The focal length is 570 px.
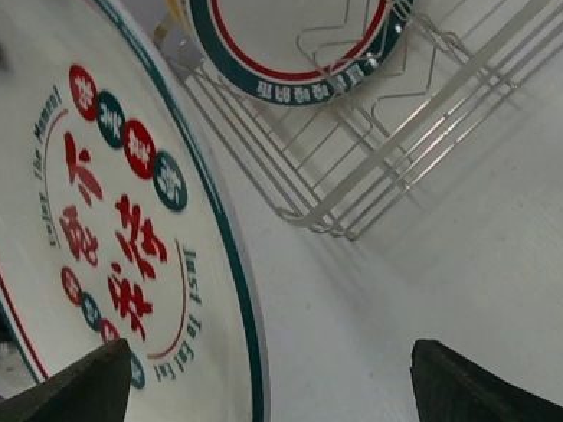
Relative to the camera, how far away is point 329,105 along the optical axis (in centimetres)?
55.9

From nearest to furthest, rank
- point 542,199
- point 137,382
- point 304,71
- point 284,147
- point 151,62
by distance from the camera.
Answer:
point 151,62, point 137,382, point 542,199, point 304,71, point 284,147

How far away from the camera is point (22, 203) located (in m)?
0.243

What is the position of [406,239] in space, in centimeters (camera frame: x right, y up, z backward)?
(10.2, -2.4, -46.3)

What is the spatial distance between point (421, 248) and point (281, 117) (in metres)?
0.214

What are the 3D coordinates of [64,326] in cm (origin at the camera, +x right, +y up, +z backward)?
(-9.7, -5.1, -24.8)

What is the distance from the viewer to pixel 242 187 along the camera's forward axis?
58.4 cm

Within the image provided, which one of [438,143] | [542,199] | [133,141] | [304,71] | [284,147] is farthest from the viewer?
[284,147]

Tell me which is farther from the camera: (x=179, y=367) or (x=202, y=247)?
(x=179, y=367)

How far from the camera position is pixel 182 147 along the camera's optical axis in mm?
147

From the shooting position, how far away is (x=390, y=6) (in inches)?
20.16

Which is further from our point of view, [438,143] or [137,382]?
[438,143]

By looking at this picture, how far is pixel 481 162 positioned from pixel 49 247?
13.34 inches

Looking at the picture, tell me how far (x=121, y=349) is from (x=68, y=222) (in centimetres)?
10.6

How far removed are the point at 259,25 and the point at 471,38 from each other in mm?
183

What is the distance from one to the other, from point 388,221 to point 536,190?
0.117 metres

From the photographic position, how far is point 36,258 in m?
0.249

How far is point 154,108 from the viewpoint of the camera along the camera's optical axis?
0.505 feet

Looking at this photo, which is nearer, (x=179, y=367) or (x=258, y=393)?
(x=258, y=393)

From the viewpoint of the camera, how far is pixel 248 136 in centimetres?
60.6

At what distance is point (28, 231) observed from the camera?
0.247 metres

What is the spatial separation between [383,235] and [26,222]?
304mm

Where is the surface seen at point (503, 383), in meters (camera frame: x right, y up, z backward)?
(0.042, -0.033, -0.104)
